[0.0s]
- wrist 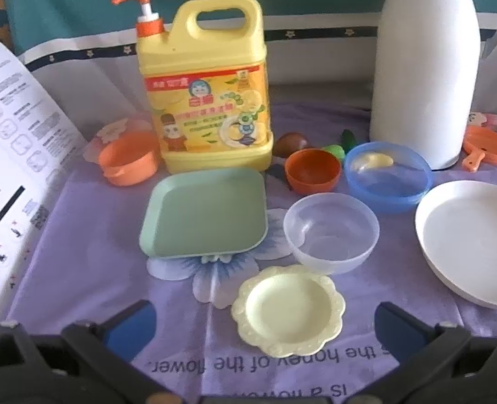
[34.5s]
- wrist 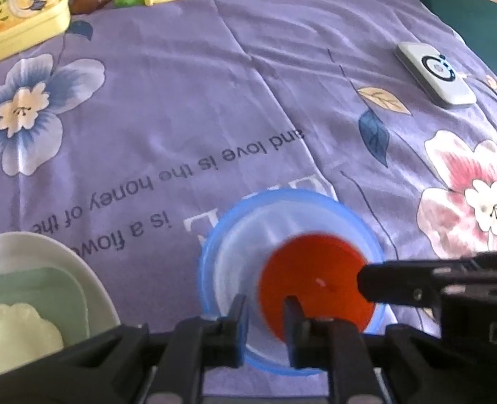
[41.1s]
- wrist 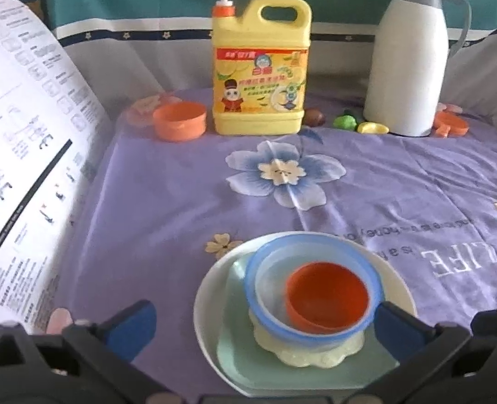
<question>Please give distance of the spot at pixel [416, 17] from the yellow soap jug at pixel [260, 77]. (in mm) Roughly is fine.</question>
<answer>303 mm</answer>
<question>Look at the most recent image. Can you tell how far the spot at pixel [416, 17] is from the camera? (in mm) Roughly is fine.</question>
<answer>481 mm</answer>
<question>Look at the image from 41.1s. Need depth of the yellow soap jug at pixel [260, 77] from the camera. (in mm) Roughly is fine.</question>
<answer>503 mm</answer>
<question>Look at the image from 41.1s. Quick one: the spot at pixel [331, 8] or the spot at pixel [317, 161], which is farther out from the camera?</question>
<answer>The spot at pixel [331, 8]</answer>
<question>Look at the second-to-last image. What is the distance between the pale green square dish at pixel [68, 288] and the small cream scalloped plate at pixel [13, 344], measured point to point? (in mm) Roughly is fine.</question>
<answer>62 mm</answer>
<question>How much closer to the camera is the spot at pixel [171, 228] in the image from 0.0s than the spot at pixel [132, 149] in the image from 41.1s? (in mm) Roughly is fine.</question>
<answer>128 mm</answer>
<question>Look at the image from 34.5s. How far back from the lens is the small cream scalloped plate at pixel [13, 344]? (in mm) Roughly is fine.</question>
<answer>176 mm</answer>
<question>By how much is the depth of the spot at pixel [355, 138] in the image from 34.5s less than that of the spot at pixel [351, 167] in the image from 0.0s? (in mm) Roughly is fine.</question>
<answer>120 mm</answer>
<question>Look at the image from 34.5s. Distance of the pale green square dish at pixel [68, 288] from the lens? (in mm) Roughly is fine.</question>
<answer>190 mm</answer>
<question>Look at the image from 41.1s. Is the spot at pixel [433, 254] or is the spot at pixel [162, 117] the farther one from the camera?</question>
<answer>The spot at pixel [162, 117]</answer>
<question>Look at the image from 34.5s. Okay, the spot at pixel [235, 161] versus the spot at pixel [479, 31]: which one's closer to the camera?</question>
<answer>The spot at pixel [235, 161]</answer>
